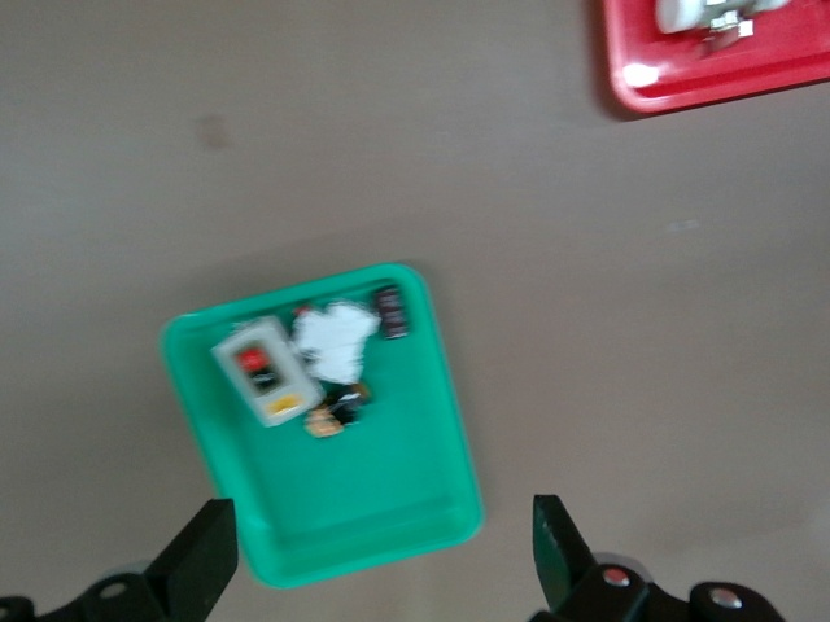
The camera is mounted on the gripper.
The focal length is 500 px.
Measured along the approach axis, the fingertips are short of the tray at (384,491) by 39.7cm.
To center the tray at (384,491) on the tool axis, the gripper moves 3.0cm to the left and 17.4cm down.
